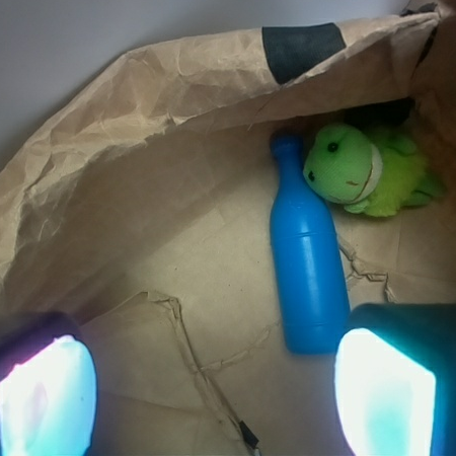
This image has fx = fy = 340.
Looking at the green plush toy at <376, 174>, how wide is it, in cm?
I'd put it at 4.2 centimetres.
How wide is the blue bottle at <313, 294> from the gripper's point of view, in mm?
I'd put it at 31 millimetres.
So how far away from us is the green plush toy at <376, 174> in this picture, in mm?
It's roughly 146 millimetres from the lens.
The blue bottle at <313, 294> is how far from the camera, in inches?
It's about 6.1 inches away.
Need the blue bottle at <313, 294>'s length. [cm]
Looks like 10.8 centimetres.
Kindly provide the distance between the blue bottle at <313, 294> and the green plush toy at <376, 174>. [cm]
Roughly 6.1 centimetres in a straight line.
